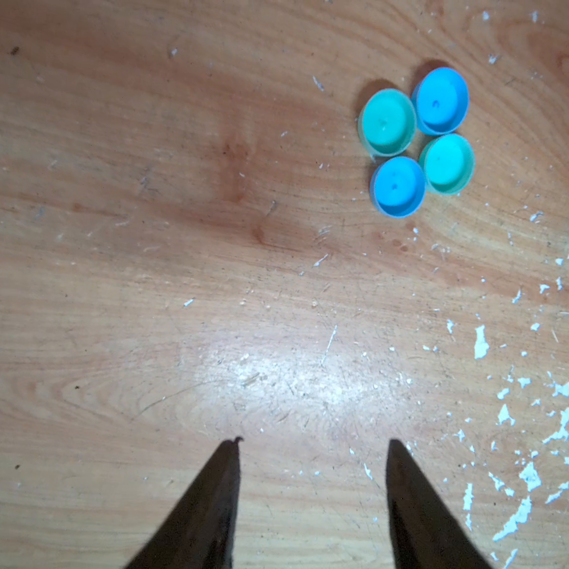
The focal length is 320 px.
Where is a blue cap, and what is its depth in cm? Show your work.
Position in the image: (397, 182)
Edges: (370, 187), (424, 187)
Span in pixels = 424 - 370 = 54 px
Real span ≈ 2.7 cm
Distance from the camera = focal length × real span / span in pixels = 320 × 2.7 / 54 = 16.0 cm
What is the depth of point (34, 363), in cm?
14.5
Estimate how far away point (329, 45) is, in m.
0.141
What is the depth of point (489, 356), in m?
0.193
